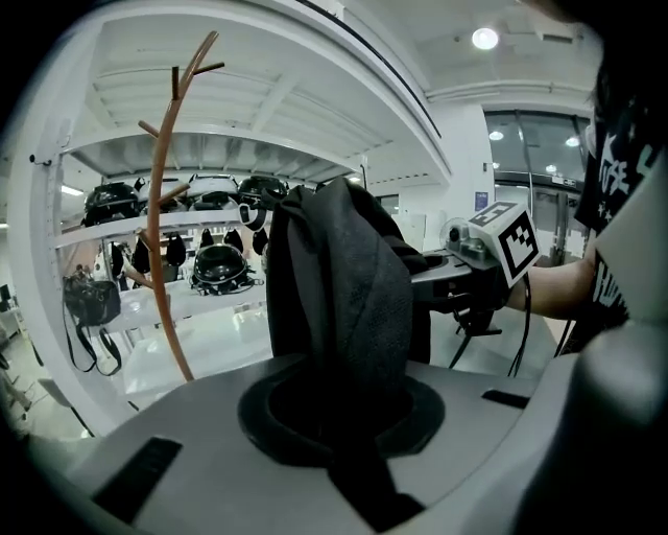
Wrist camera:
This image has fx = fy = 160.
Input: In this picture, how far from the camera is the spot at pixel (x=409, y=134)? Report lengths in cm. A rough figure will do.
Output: 157 cm from the camera.
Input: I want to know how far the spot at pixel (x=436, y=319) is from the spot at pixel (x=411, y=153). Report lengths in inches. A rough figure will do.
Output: Roughly 101 in in a straight line.
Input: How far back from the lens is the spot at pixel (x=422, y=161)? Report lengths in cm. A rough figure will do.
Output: Roughly 227 cm.
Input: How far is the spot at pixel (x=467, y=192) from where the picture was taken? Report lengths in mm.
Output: Approximately 2774 mm.
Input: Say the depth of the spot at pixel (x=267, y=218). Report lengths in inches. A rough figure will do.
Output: Maybe 30 in.
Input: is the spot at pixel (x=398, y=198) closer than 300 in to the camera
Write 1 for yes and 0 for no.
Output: 1
